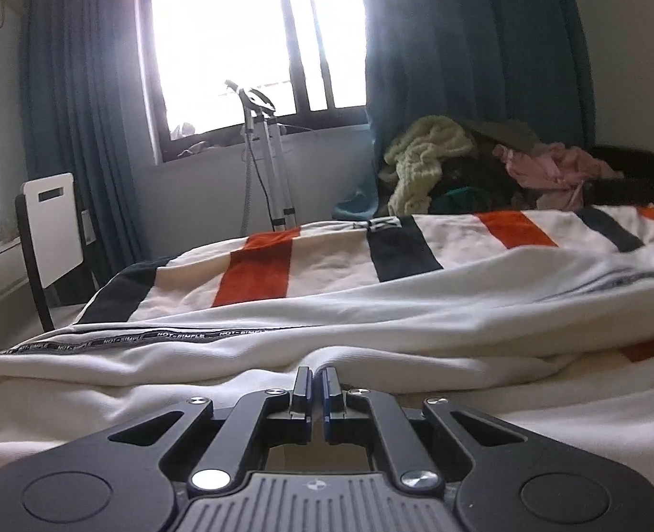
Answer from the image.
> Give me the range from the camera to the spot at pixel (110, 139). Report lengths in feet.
around 4.8 feet
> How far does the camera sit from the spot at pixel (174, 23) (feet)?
around 5.0 feet
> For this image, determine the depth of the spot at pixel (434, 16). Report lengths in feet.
around 4.6 feet
